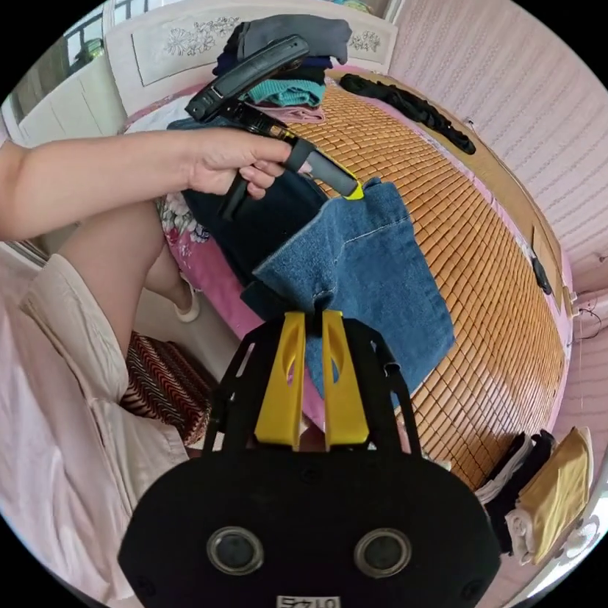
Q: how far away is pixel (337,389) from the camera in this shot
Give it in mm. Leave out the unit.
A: 72
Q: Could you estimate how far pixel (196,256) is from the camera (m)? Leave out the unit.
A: 0.33
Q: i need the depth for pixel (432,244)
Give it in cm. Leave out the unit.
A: 40
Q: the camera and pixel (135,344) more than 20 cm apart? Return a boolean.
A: True
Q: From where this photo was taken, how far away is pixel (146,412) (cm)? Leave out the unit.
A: 24
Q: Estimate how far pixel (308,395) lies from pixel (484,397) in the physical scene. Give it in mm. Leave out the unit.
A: 387
